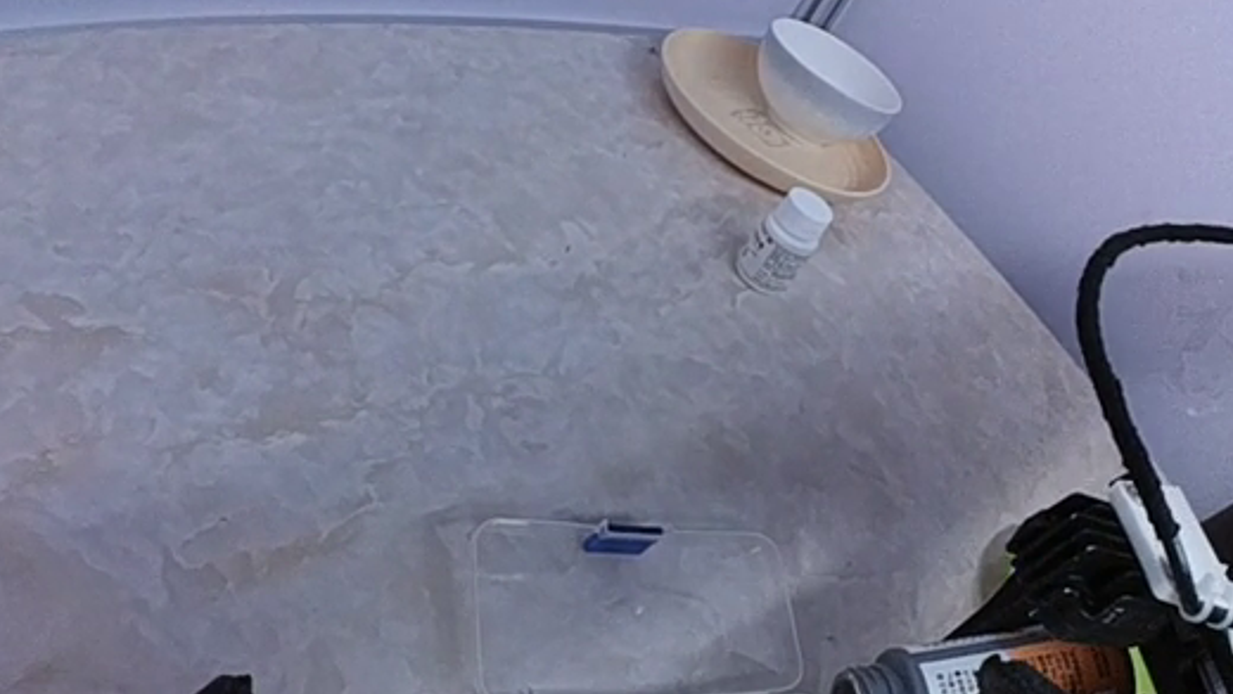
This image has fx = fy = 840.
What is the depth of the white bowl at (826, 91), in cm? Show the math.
True size ~ 11.0 cm
Opposite edges: (758, 48), (881, 130)
Size in pixels = sqrt((881 - 758)**2 + (130 - 48)**2) = 148 px
Distance from the camera = focal length * true size / size in pixels = 840 * 11.0 / 148 = 62.4 cm
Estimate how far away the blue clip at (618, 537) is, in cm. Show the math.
True size ~ 2.6 cm
Opposite edges: (589, 535), (658, 540)
Size in pixels = sqrt((658 - 589)**2 + (540 - 535)**2) = 69 px
Distance from the camera = focal length * true size / size in pixels = 840 * 2.6 / 69 = 31.7 cm
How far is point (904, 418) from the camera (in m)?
0.459
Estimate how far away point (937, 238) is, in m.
0.645
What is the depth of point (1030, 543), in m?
0.186
